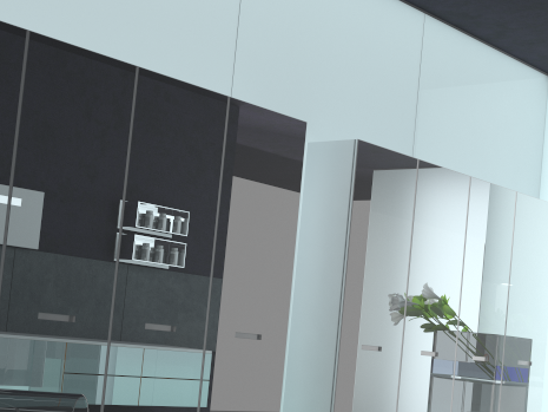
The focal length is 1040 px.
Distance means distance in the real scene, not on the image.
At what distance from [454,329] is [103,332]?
10.7ft

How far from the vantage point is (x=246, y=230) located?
19.1 ft

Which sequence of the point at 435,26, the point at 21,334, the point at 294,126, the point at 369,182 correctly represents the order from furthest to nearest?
the point at 435,26, the point at 369,182, the point at 294,126, the point at 21,334

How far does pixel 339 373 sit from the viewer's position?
21.3 feet

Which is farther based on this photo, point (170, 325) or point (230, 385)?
point (230, 385)

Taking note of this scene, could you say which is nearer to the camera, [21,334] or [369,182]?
[21,334]

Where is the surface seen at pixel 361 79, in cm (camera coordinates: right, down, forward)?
(59, -86, 735)

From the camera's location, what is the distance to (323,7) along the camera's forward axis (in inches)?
277

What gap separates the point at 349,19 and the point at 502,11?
1.28m

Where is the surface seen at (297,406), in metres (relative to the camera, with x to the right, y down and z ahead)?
(0.15, 1.27, 6.61)

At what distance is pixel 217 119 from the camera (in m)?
5.65

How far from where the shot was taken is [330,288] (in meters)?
6.59

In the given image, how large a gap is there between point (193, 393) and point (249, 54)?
2159 mm

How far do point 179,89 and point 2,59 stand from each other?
1.11 meters

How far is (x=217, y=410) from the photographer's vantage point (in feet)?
18.5

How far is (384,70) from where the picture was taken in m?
7.57

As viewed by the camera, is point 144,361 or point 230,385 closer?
point 144,361

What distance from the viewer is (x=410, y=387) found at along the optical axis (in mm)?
7086

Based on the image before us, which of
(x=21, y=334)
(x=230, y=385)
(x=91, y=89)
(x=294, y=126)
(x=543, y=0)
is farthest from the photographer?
(x=543, y=0)

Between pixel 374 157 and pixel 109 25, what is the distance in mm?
2030

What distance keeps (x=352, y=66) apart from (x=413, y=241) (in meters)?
1.26

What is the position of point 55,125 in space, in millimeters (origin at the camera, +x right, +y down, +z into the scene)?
(-1012, -375, 4802)

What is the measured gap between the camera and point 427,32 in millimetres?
7994
